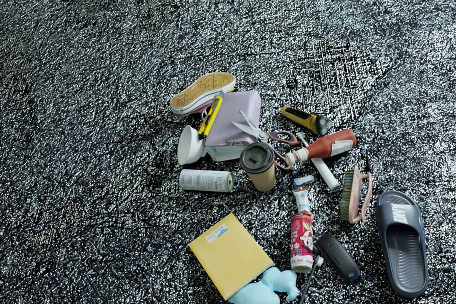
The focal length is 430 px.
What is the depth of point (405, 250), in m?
0.98
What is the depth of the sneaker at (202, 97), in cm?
137.4
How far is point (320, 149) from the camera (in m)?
1.15
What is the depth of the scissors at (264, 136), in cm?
121.7
